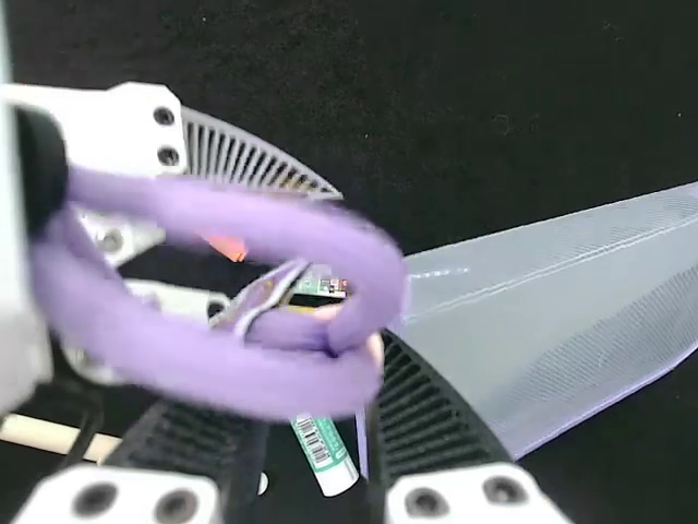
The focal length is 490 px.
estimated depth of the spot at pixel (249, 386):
8 cm
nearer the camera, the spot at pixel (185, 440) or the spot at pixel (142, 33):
the spot at pixel (185, 440)
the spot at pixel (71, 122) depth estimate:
13 cm
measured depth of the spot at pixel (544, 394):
27 cm
